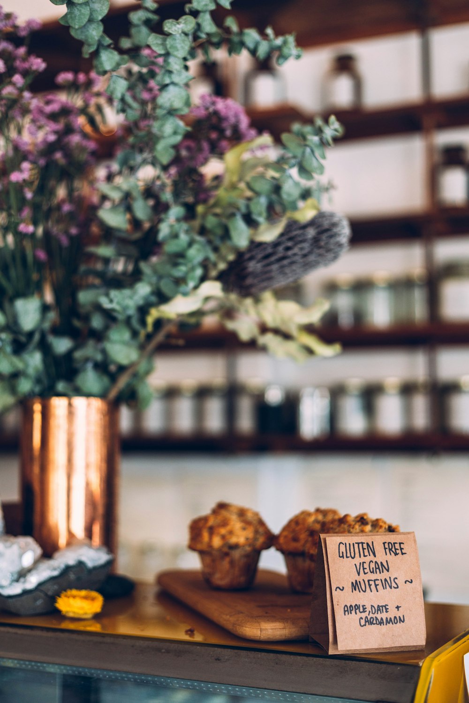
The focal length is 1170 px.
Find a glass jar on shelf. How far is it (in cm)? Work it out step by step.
Position in the image: (343, 84)
Edge pixels: (341, 109), (345, 53)
Span in pixels = √((345 - 341)² + (109 - 53)²) = 56 px
Physical span ≈ 13.1 cm
Depth = focal length · physical span / span in pixels = 1170 · 13.1 / 56 = 273.7 cm
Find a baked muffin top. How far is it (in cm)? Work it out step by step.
Position in the image: (229, 529)
Edge pixels: (189, 530), (268, 529)
Span in pixels = √((268 - 189)² + (530 - 529)²) = 79 px
Physical span ≈ 8.4 cm
Depth = focal length · physical span / span in pixels = 1170 · 8.4 / 79 = 124.4 cm
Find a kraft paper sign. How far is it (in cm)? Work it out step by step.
Position in the image: (367, 594)
Edge pixels: (364, 652), (370, 535)
Span in pixels = √((370 - 364)² + (652 - 535)²) = 117 px
Physical span ≈ 10.3 cm
Depth = focal length · physical span / span in pixels = 1170 · 10.3 / 117 = 103.0 cm
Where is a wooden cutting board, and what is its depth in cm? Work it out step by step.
Position in the image: (245, 606)
Edge pixels: (159, 583), (308, 620)
Span in pixels = √((308 - 159)² + (620 - 583)²) = 154 px
Physical span ≈ 15.0 cm
Depth = focal length · physical span / span in pixels = 1170 · 15.0 / 154 = 114.0 cm
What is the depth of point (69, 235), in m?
1.44
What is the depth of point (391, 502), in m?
2.70
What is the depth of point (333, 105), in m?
2.71
